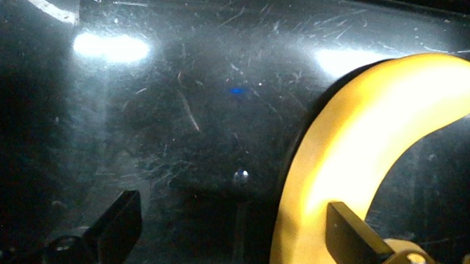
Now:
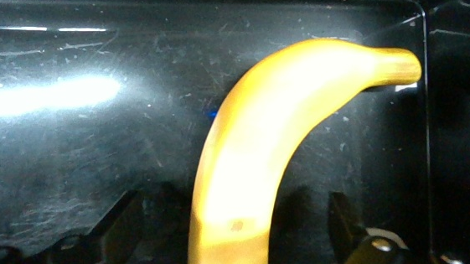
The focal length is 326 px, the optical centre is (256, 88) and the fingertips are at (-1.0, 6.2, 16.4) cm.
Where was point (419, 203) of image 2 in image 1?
out of view
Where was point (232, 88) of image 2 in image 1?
[346, 84]
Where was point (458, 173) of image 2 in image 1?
out of view
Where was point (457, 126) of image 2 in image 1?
out of view
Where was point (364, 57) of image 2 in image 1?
out of view
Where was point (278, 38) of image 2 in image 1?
[391, 43]
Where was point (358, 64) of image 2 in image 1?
out of view
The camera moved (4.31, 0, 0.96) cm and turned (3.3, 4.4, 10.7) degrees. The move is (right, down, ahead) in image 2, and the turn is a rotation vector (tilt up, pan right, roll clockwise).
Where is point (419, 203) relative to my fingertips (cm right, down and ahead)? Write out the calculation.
Match in image 1: out of view, so can't triangulate
Depth by eye: about 17.4 cm
Right of the camera = (x - centre x) * depth / focal length = (419 - 256) * 17.4 / 326 = 8.7 cm
Down from the camera = (y - centre y) * depth / focal length = (203 - 88) * 17.4 / 326 = 6.1 cm
Offset = (right, down, depth) - fingertips = (8.7, 6.1, 17.4) - (-1.0, 6.2, 16.4) = (9.7, -0.1, 1.0) cm
Would closing now pinch that exact spot? no
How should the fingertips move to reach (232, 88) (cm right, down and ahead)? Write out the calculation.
Match in image 1: (346, 84)
Lens distortion: small
Without the rotation = (346, 84) rotated by (-3.3, -4.4, -10.7) degrees = (319, 89)
Shift in x = 319 - 232 = 87 px
Pixels from centre = 319 - 256 = 63 px
Depth = (focal length * move right - pixels from centre * move ahead) / shift = (326 * 4.31 - 63 * 0.96) / 87 = (1405.06 - 60.48) / 87 = 1344.58 / 87 = 15.5 cm
Right of the camera = (x - centre x) * depth / focal length = (232 - 256) * 15.5 / 326 = -1.1 cm
Down from the camera = (y - centre y) * depth / focal length = (88 - 88) * 15.5 / 326 = 0.0 cm
Offset = (right, down, depth) - fingertips = (-1.1, 0.0, 15.5) - (-1.0, 6.2, 16.4) = (-0.1, -6.2, -0.9) cm
Would closing now pinch that exact spot? no
